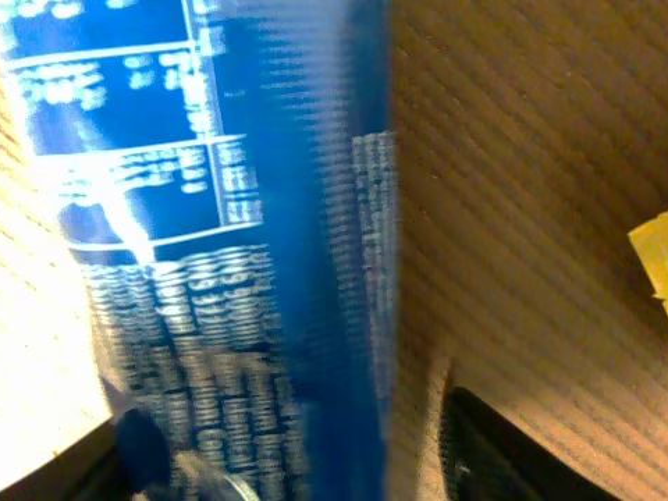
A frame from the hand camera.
Give me the depth of the spot at x=496, y=341. Measure in cm.
About 9.4 centimetres.
Give me the range from the camera to the spot at x=622, y=423. Measure in cm.
I'd estimate 10.3 centimetres.
Along the viewing direction, how far away is the spot at x=483, y=31 (cm)?
Close to 7.5 centimetres.
Along the viewing direction, how far away is the spot at x=440, y=238 (cm)?
Its depth is about 8.6 centimetres.
Estimate how far from the lens the spot at x=658, y=82 is. Measure in cm.
The spot at x=658, y=82 sits about 7.9 centimetres away.
distance from camera to the spot at x=258, y=322 (cm)?
It's 6.7 centimetres away.
What's the distance from my viewpoint to the spot at x=131, y=323 (cm)?
Somewhere near 6.4 centimetres.
Checking: how far is the spot at x=622, y=423 from the spot at x=258, y=322 (cm)?
The distance is about 8.8 centimetres.
